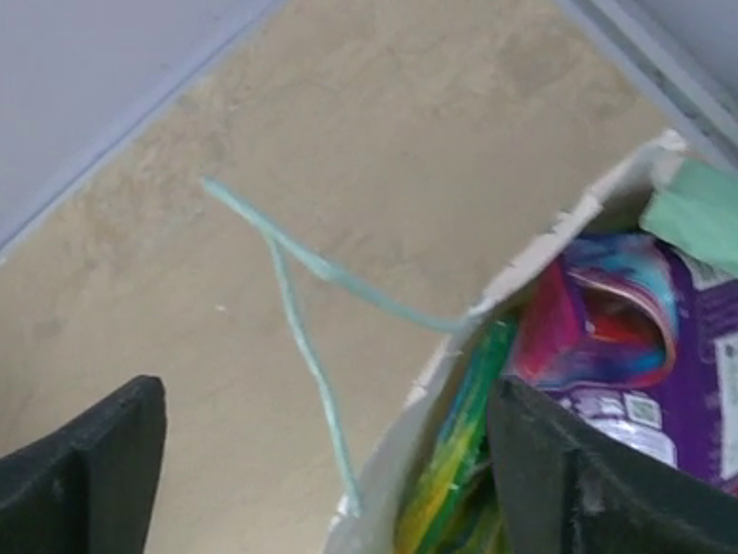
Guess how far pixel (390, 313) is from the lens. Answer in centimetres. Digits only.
46.6
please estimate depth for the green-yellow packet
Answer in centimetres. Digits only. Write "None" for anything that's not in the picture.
29.5
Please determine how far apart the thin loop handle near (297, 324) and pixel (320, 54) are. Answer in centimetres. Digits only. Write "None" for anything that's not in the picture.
18.3
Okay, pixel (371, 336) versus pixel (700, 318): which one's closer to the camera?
pixel (700, 318)
